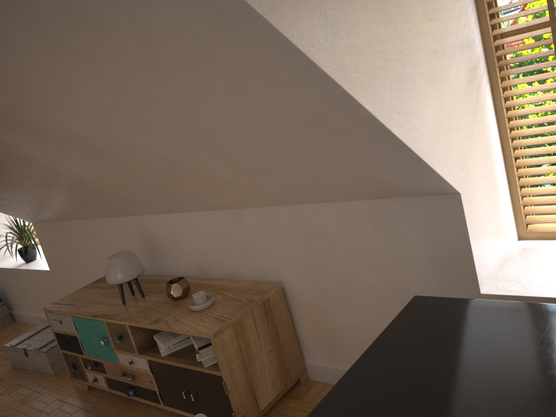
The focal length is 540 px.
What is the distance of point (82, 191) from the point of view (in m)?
3.38

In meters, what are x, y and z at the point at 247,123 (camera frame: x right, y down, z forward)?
(-0.11, -0.31, 1.97)

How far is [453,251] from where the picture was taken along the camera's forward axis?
236 centimetres

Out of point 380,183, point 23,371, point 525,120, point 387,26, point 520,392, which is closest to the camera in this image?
point 520,392

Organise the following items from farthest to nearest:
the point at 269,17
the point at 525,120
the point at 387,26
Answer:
the point at 525,120
the point at 387,26
the point at 269,17

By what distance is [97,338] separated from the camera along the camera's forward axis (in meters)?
3.43

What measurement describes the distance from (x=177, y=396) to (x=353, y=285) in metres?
1.19

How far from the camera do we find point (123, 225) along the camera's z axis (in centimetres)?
389

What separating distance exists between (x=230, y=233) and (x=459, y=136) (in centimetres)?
148

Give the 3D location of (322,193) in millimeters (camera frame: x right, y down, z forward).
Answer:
(213, -74, 2558)

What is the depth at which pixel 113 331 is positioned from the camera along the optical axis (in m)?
3.26

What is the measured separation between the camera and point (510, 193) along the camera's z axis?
8.94ft

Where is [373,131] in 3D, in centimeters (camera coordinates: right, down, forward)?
(33, -26, 185)

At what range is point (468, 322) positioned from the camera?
5.17ft

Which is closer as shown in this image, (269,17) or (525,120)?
(269,17)

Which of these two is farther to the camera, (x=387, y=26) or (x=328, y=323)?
(x=328, y=323)

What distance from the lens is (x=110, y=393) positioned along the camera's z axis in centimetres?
369

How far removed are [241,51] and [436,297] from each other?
100cm

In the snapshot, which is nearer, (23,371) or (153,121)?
(153,121)

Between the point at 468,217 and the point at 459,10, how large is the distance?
0.92 metres

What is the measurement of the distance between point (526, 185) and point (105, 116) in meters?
1.97

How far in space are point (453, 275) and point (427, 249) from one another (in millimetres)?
160

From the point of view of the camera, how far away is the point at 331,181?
2387mm
